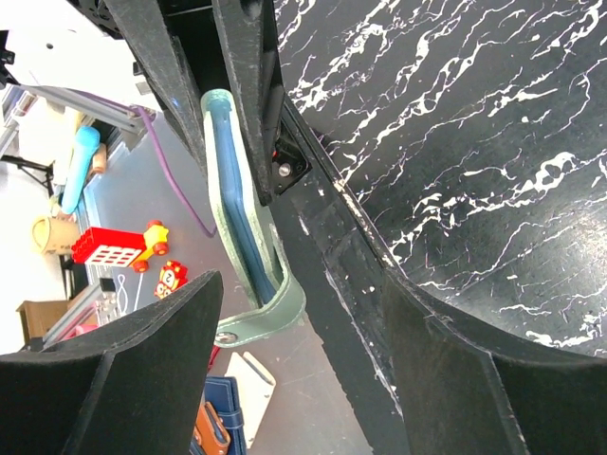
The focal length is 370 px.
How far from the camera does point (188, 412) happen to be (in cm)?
10.9

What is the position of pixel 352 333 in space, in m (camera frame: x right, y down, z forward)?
(0.059, 0.123, 0.451)

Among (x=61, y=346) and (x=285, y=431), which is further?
(x=285, y=431)

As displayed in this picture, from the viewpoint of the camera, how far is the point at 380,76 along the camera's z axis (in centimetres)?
48.5

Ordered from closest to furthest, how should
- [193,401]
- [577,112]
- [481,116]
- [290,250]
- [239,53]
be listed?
[193,401], [239,53], [577,112], [481,116], [290,250]

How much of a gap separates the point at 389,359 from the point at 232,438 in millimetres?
245

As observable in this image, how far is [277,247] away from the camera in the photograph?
5.97 inches

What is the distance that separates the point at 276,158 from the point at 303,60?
15.9 cm

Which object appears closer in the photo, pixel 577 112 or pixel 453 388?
pixel 453 388

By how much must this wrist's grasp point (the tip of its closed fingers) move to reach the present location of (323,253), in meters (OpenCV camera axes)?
(0.028, 0.010, 0.342)

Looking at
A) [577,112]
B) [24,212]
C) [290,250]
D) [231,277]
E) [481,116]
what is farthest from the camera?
[24,212]

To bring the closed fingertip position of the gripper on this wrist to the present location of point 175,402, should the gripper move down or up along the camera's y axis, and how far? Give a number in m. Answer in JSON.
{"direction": "down", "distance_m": 0.026}

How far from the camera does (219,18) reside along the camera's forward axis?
0.142 meters

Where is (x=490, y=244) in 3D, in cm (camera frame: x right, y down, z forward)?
(19.3, 1.3, 38.2)

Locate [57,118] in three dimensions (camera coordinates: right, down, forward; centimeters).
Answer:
(-58.2, -26.5, 86.8)

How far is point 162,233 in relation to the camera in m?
0.663

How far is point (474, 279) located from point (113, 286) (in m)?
0.679

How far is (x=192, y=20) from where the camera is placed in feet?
0.540

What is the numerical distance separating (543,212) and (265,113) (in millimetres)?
311

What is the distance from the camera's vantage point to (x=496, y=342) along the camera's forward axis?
7.8 cm

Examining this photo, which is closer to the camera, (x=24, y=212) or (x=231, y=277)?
(x=231, y=277)

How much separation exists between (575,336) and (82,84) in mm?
569

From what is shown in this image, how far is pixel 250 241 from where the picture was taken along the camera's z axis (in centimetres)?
13.9

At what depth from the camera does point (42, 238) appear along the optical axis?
2.248m

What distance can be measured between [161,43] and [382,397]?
406 millimetres

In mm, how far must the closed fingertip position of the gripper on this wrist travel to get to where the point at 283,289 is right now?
9

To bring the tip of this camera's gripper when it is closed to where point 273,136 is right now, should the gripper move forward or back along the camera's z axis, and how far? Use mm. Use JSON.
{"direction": "forward", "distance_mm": 38}
